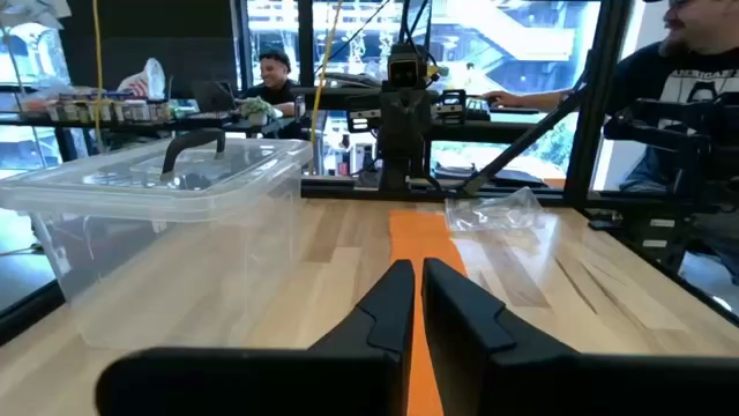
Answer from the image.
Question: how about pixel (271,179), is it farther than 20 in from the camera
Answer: nope

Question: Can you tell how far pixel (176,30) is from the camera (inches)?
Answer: 117.5 in

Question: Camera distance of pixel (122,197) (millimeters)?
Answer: 257 mm

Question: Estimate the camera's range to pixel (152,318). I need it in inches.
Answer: 12.7 in

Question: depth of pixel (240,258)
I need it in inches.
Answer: 12.4 in

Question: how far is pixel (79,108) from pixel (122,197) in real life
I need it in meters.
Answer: 2.240 m

